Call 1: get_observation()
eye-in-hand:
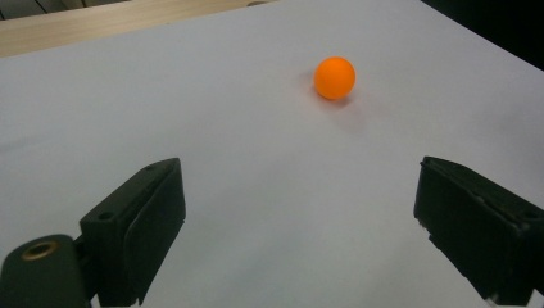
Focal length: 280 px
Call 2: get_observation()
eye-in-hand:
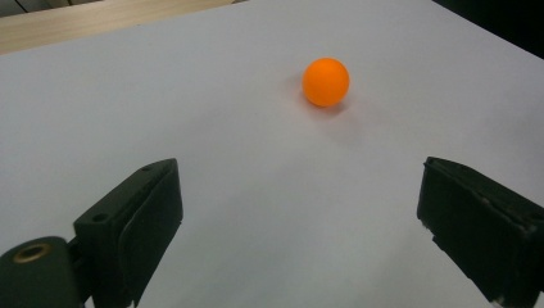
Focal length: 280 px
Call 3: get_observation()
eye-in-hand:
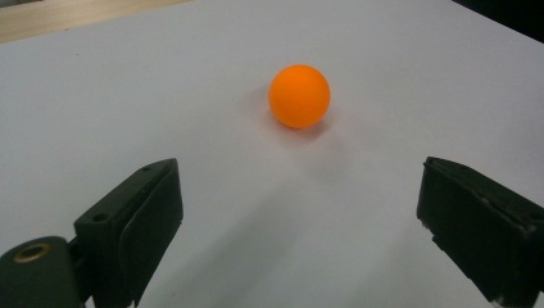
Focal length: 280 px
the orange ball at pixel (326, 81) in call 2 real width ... 1.5 inches.
